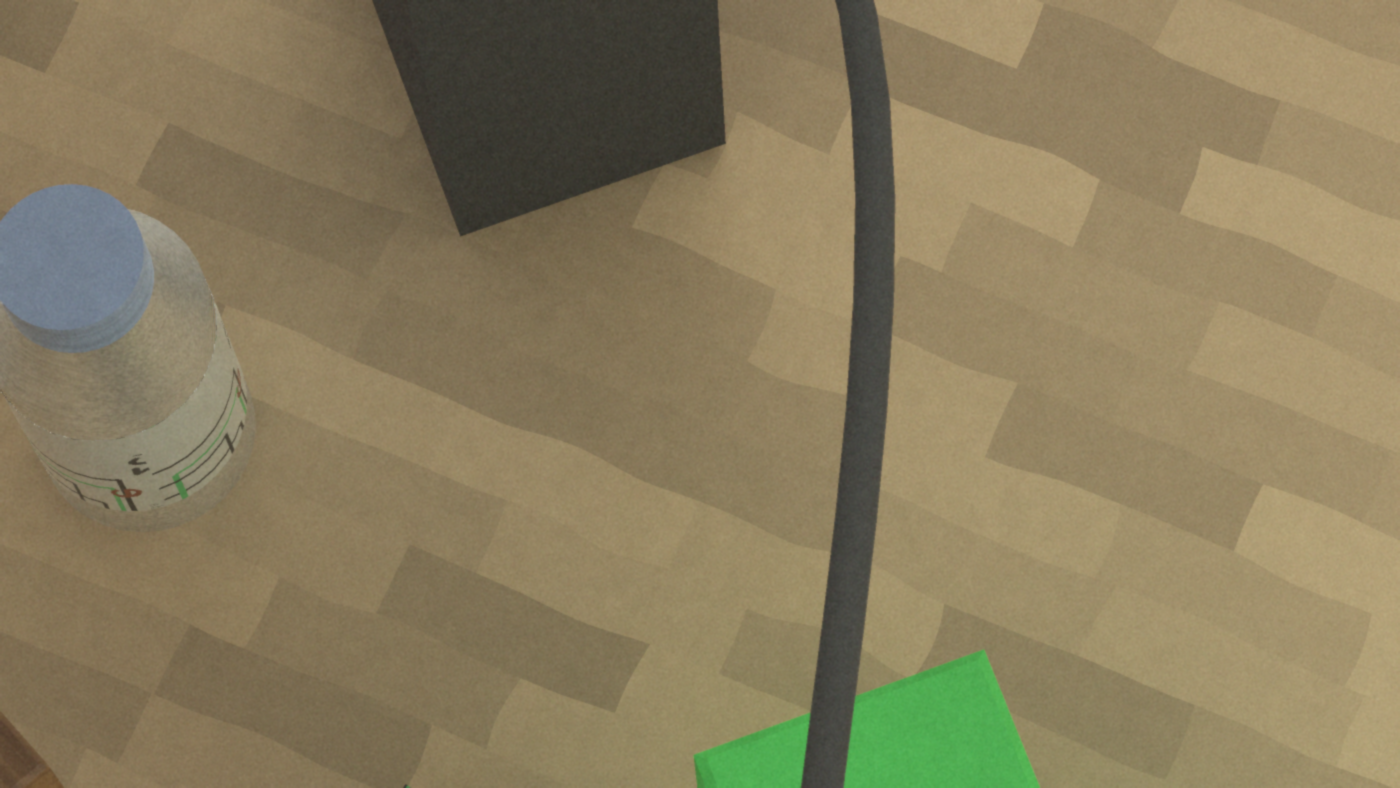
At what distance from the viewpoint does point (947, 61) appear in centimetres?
92.0

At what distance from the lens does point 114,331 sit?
2.637 ft

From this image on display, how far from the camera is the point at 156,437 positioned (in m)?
0.838

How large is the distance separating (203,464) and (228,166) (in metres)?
0.082

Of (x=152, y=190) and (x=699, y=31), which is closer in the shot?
(x=699, y=31)

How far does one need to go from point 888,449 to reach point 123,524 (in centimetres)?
16.4

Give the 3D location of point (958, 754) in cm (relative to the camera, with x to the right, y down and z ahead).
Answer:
(4.8, 6.6, 76.6)

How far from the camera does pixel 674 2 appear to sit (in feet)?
2.742

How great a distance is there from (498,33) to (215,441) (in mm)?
110

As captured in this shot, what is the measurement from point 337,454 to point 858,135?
24.1 cm

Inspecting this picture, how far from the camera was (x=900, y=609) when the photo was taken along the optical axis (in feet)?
2.884

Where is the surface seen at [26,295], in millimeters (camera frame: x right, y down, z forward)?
(-129, -19, 797)

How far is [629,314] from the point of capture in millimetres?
903

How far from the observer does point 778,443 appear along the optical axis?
892 millimetres

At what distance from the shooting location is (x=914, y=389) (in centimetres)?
89.5

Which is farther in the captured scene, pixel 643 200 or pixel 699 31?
pixel 643 200

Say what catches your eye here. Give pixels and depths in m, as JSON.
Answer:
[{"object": "bottle", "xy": [119, 361], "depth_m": 0.812}]
